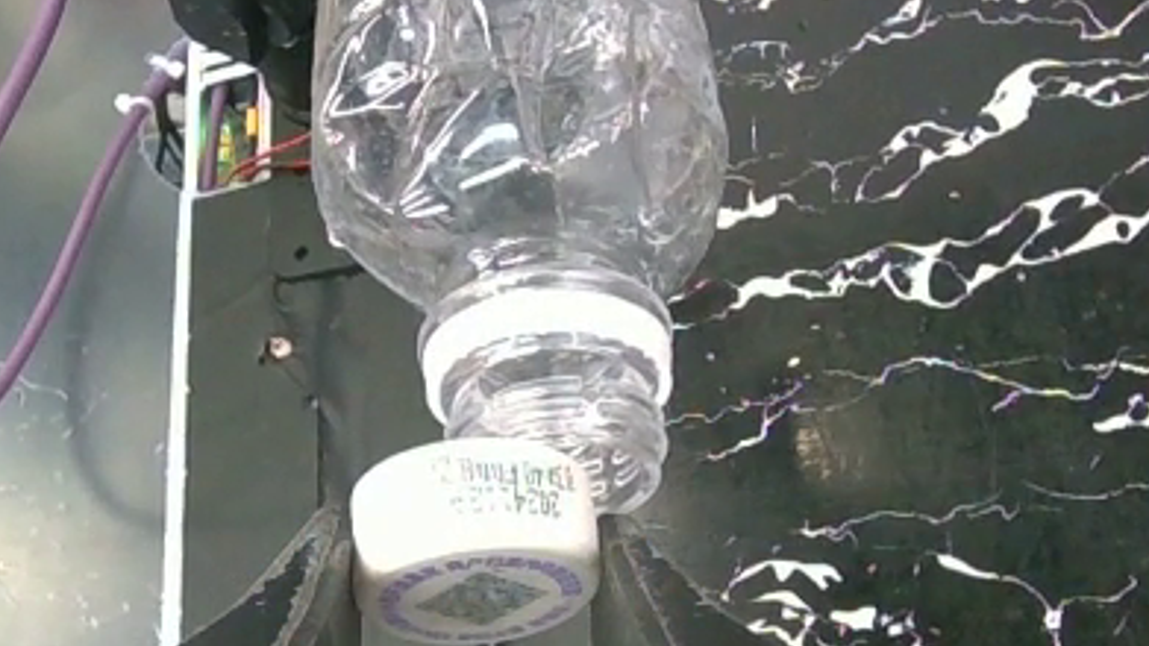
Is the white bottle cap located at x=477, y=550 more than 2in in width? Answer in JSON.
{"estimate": false}
